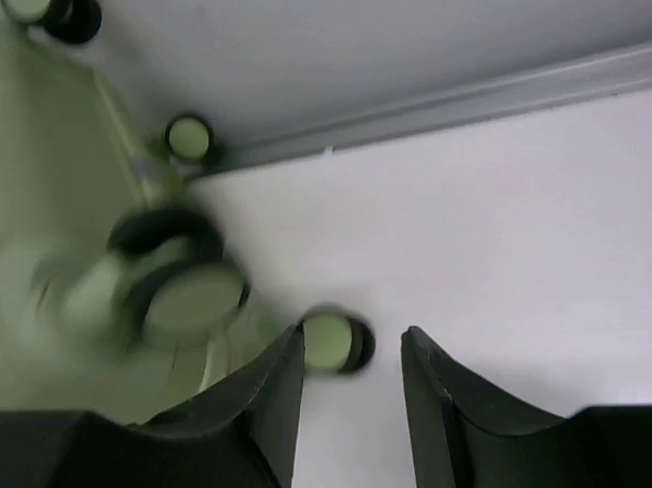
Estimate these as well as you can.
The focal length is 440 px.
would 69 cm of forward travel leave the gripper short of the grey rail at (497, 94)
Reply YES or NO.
NO.
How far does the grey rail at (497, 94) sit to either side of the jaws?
Looks like 13.3 cm to the right.
